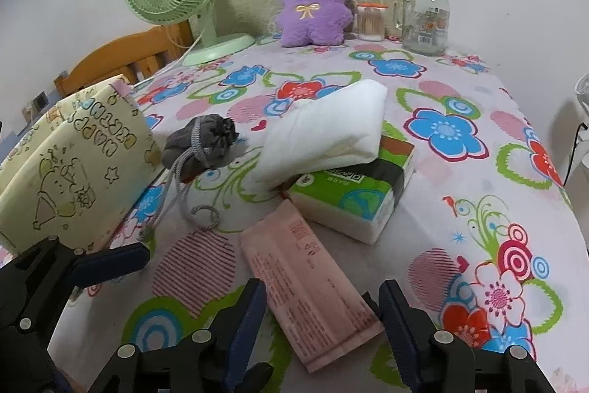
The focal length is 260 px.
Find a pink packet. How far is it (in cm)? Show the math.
Position in the image: (311, 285)
Endpoints: (270, 309), (336, 264)
Size in pixels = √((336 − 270)² + (309 − 264)²) = 80 px
Actual size ≈ 4.0 cm
Distance from the camera = focal length × actual size / size in pixels = 260 × 4.0 / 80 = 13.0 cm
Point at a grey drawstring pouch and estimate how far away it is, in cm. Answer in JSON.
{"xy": [200, 146], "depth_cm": 18.1}
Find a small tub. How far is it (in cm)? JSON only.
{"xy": [371, 24], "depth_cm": 40.4}
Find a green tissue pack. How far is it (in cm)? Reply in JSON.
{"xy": [354, 195], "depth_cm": 13.9}
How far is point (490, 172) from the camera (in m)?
0.182
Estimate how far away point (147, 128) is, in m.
0.177
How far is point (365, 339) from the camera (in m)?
0.109
